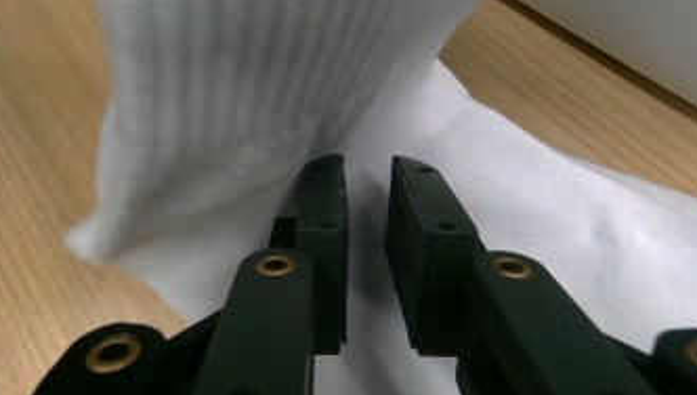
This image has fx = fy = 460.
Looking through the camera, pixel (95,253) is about 10 cm away.
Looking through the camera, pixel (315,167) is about 10 cm away.
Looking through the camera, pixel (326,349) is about 8 cm away.
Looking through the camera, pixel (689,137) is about 13 cm away.
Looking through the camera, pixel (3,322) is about 10 cm away.
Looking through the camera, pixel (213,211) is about 9 cm away.
